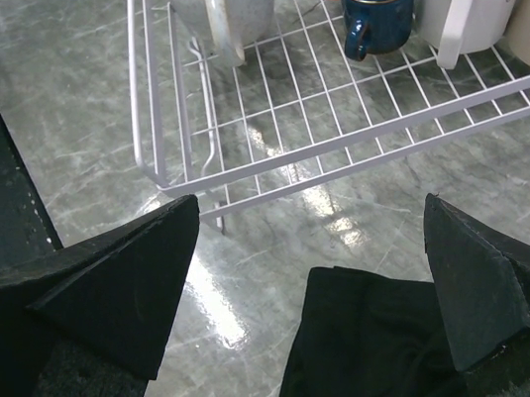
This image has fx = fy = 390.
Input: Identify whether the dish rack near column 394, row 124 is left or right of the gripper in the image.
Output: Right.
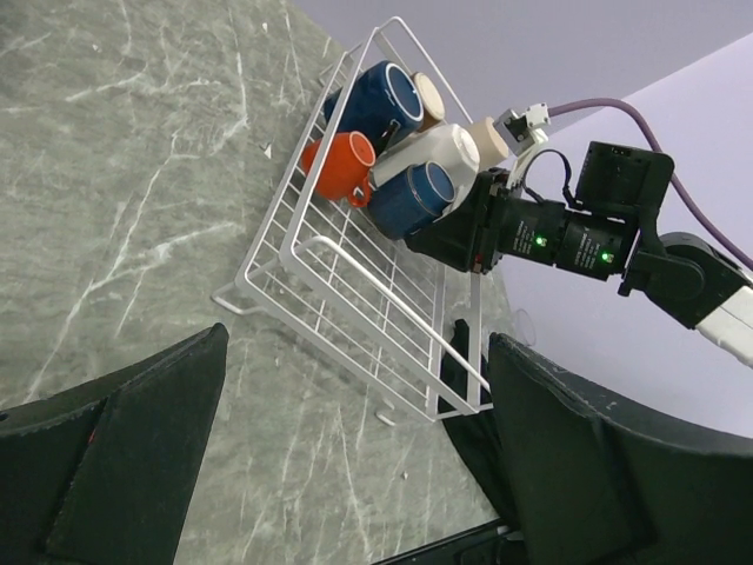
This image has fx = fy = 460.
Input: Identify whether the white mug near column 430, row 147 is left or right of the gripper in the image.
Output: Right.
